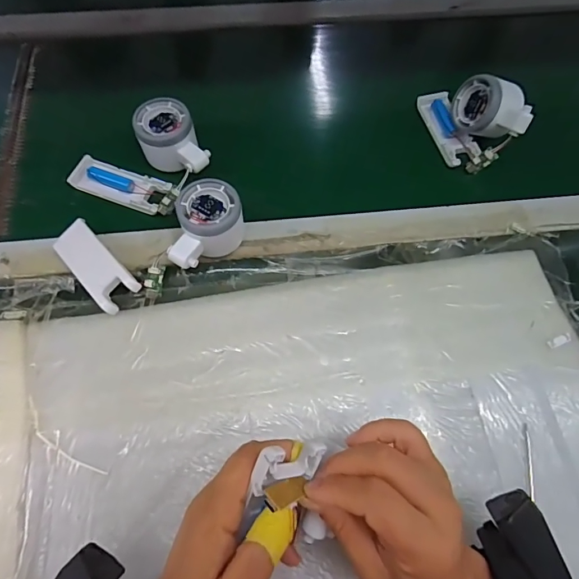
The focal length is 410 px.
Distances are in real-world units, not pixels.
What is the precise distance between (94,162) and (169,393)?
268mm

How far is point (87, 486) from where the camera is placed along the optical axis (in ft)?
1.09

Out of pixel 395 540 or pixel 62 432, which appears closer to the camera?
pixel 395 540

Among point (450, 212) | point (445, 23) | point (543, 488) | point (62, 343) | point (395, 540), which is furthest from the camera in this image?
point (445, 23)

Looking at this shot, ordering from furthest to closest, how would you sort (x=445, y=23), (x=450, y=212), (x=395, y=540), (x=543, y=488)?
(x=445, y=23), (x=450, y=212), (x=543, y=488), (x=395, y=540)

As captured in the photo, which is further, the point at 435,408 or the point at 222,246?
the point at 222,246

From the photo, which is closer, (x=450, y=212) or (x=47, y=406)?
(x=47, y=406)

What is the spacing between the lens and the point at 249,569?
212mm

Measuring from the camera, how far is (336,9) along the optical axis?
57.9cm

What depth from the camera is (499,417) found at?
355 millimetres

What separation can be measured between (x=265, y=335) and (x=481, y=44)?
46.34 inches

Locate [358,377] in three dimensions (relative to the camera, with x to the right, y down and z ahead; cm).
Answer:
(6.1, 7.9, 36.7)

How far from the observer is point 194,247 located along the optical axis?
1.247ft

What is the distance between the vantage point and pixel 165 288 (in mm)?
397

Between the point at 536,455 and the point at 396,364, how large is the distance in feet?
0.44

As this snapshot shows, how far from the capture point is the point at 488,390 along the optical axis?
0.36m

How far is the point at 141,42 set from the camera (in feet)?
2.39

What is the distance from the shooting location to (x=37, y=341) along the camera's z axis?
37.1 cm

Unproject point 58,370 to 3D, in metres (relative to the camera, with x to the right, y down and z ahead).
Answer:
(-0.201, 0.070, 0.360)

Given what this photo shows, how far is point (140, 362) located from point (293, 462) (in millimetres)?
185

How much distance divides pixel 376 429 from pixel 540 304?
0.24 meters

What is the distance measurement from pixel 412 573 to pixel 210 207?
311mm

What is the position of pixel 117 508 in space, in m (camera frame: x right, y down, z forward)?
(-0.136, 0.173, 0.327)
